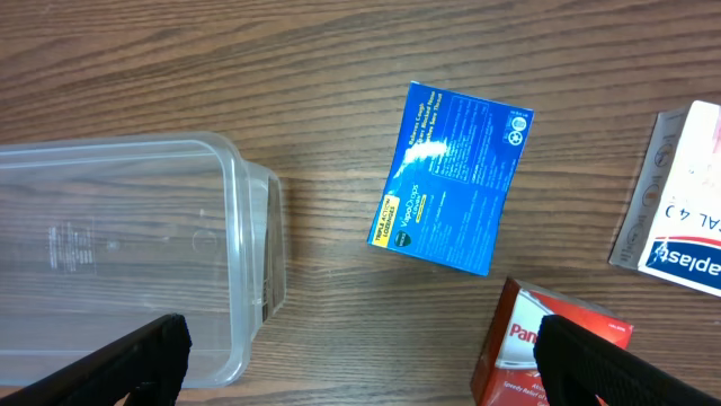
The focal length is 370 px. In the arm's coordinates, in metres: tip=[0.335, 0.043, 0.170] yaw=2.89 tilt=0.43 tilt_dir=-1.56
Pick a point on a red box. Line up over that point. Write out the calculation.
Red box: pixel (507, 385)
Spot straight below the gripper: (384, 250)
Error right in the picture ≈ 0.079 m
Error up in the picture ≈ -0.083 m
Picture right, in the arm's axes = (cos(yaw), sin(yaw)) = (cos(2.89), sin(2.89)) = (-0.969, 0.249)
Picture up, in the arm's axes = (-sin(yaw), cos(yaw)) = (-0.249, -0.969)
Move = error right × picture right + error up × picture up = 0.079 × (-0.969, 0.249) + (-0.083) × (-0.249, -0.969) = (-0.056, 0.100) m
New position = tip + move = (0.335, 0.043) + (-0.056, 0.100) = (0.279, 0.143) m
Length of the move = √((-0.056)² + 0.100²) = 0.115 m
Lined up already (within 0.02 m)? 0.115 ≥ 0.02, so no
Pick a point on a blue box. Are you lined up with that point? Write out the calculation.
Blue box: pixel (464, 131)
Spot straight below the gripper: (384, 250)
Error right in the picture ≈ 0.051 m
Error up in the picture ≈ 0.079 m
Picture right, in the arm's axes = (cos(yaw), sin(yaw)) = (cos(2.89), sin(2.89)) = (-0.969, 0.249)
Picture up, in the arm's axes = (-sin(yaw), cos(yaw)) = (-0.249, -0.969)
Move = error right × picture right + error up × picture up = 0.051 × (-0.969, 0.249) + 0.079 × (-0.249, -0.969) = (-0.069, -0.064) m
New position = tip + move = (0.335, 0.043) + (-0.069, -0.064) = (0.266, -0.021) m
Length of the move = √((-0.069)² + (-0.064)²) = 0.094 m
Lined up (within 0.02 m)? 0.094 ≥ 0.02, so no
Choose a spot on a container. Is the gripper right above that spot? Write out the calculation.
Container: pixel (141, 219)
Spot straight below the gripper: (384, 250)
Error right in the picture ≈ -0.203 m
Error up in the picture ≈ 0.017 m
Picture right, in the arm's axes = (cos(yaw), sin(yaw)) = (cos(2.89), sin(2.89)) = (-0.969, 0.249)
Picture up, in the arm's axes = (-sin(yaw), cos(yaw)) = (-0.249, -0.969)
Move = error right × picture right + error up × picture up = -0.203 × (-0.969, 0.249) + 0.017 × (-0.249, -0.969) = (0.192, -0.067) m
New position = tip + move = (0.335, 0.043) + (0.192, -0.067) = (0.527, -0.024) m
Length of the move = √(0.192² + (-0.067)²) = 0.203 m
Lined up (within 0.02 m)? 0.203 ≥ 0.02, so no
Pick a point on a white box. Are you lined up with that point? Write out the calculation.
White box: pixel (667, 246)
Spot straight below the gripper: (384, 250)
Error right in the picture ≈ 0.166 m
Error up in the picture ≈ 0.009 m
Picture right, in the arm's axes = (cos(yaw), sin(yaw)) = (cos(2.89), sin(2.89)) = (-0.969, 0.249)
Picture up, in the arm's axes = (-sin(yaw), cos(yaw)) = (-0.249, -0.969)
Move = error right × picture right + error up × picture up = 0.166 × (-0.969, 0.249) + 0.009 × (-0.249, -0.969) = (-0.163, 0.033) m
New position = tip + move = (0.335, 0.043) + (-0.163, 0.033) = (0.172, 0.076) m
Length of the move = √((-0.163)² + 0.033²) = 0.166 m
Lined up (within 0.02 m)? 0.166 ≥ 0.02, so no
